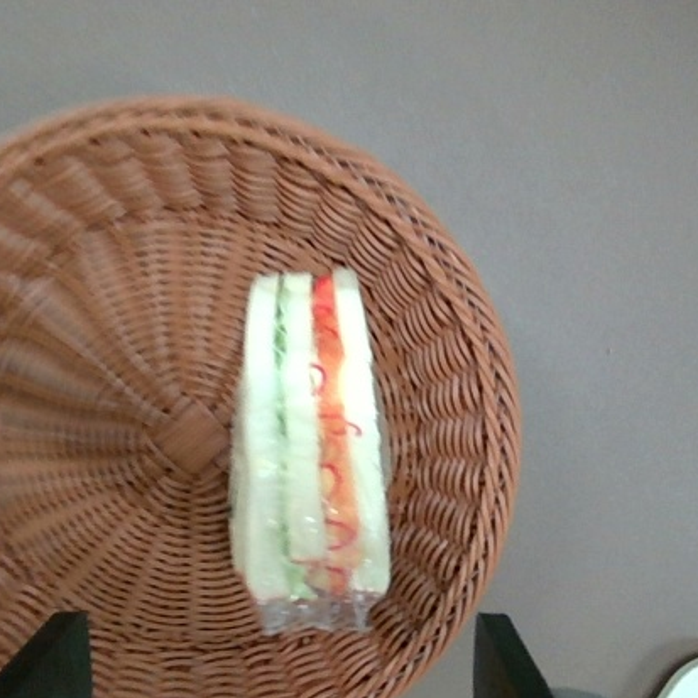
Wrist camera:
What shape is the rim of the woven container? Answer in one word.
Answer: Round
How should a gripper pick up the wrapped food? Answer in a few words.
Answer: Gently, without squashing it
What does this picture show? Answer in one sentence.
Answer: A plastic-wrapped sandwich lies in a round brown wicker basket on a grey surface, with dark gripper fingers at the bottom edge.
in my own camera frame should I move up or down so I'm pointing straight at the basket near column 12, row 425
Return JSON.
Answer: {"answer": "up"}
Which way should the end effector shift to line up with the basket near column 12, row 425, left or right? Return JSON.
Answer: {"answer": "left"}
